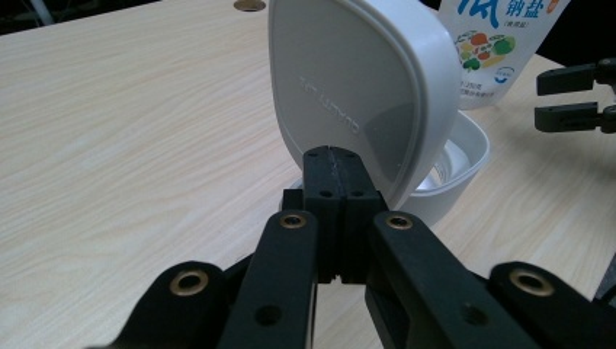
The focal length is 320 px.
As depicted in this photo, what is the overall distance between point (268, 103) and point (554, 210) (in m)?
0.279

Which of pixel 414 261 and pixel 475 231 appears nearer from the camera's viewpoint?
pixel 414 261

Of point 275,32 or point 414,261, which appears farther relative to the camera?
point 275,32

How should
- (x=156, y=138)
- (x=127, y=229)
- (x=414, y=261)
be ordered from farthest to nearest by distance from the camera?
(x=156, y=138)
(x=127, y=229)
(x=414, y=261)

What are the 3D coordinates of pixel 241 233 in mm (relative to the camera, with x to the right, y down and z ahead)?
(-49, 43, 232)

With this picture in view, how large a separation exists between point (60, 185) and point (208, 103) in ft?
0.476

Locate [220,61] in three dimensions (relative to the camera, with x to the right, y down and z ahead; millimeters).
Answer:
(-105, -134, 374)

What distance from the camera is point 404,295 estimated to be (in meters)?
0.061

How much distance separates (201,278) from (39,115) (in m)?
0.338

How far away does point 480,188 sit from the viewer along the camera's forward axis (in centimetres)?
27.6

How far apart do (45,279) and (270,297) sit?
0.223 meters

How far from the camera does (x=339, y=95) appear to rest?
0.350ft

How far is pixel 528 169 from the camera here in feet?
0.969

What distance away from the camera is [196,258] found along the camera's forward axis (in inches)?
8.54

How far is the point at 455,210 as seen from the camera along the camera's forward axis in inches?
10.18

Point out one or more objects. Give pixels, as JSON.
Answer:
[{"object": "lid", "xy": [349, 87]}]

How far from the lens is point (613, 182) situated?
11.53 inches

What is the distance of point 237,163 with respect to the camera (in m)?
0.275
